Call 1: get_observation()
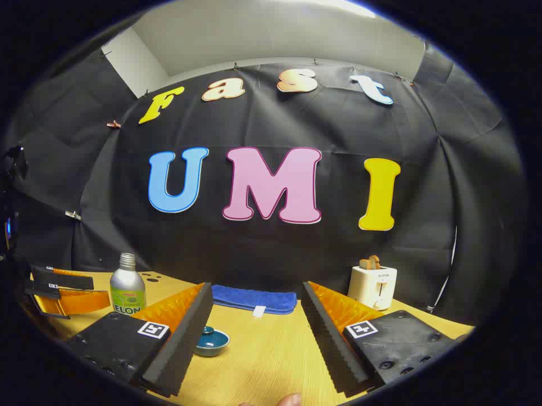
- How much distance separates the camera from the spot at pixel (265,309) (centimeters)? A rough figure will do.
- 51 centimetres.
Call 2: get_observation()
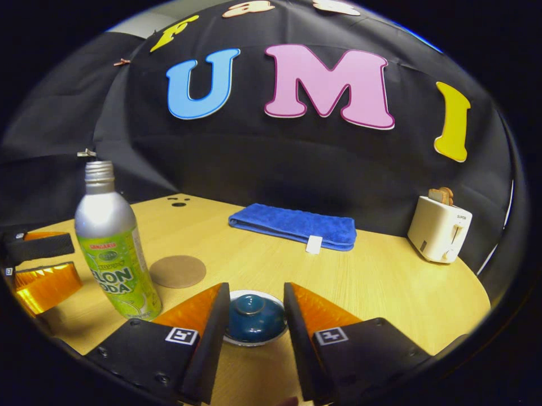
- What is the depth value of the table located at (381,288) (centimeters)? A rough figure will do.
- 26 centimetres.
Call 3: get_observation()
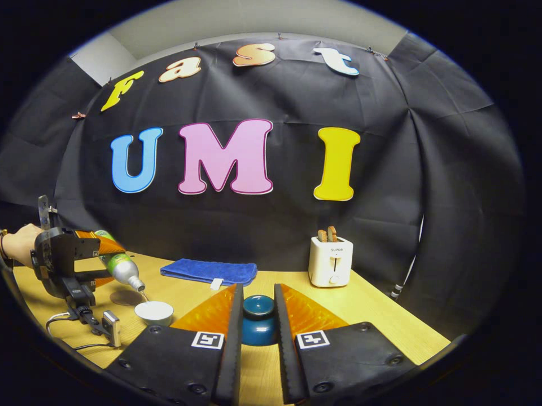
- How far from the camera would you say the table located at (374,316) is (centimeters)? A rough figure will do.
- 30 centimetres.
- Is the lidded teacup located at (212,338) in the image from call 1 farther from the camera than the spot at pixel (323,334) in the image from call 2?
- Yes.
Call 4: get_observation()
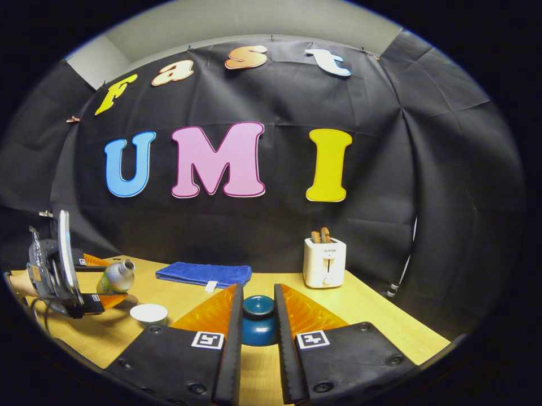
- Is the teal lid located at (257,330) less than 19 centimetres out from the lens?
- Yes.
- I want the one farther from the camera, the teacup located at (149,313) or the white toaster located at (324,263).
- The white toaster.
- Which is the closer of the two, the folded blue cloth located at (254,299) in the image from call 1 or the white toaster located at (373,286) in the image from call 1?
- The white toaster.
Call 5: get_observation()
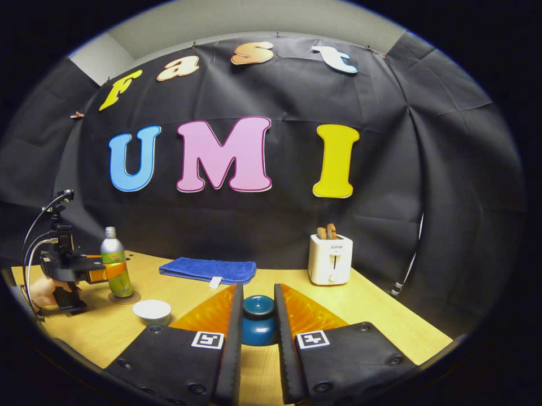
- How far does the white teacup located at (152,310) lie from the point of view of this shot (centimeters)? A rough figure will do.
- 23 centimetres.
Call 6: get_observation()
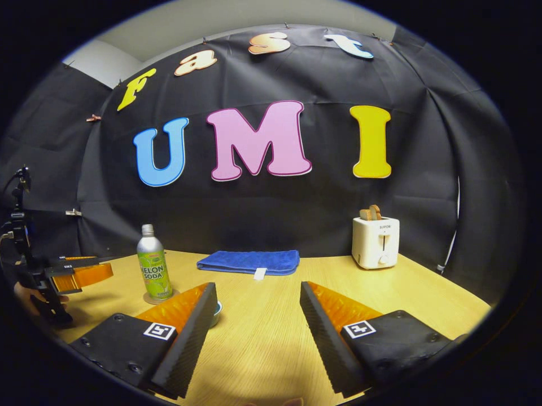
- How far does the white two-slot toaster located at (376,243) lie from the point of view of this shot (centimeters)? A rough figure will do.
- 45 centimetres.
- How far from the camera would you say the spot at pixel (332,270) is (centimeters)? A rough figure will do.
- 53 centimetres.
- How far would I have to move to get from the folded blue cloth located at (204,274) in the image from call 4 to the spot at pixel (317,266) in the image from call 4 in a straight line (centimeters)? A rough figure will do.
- 43 centimetres.
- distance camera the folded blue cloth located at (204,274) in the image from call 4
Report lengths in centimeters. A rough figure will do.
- 64 centimetres.
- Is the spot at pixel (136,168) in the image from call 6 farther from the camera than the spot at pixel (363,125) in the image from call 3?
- Yes.
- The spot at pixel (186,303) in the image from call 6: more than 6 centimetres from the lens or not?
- Yes.
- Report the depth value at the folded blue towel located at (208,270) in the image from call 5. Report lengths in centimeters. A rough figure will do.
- 63 centimetres.
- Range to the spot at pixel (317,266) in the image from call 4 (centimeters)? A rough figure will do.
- 52 centimetres.
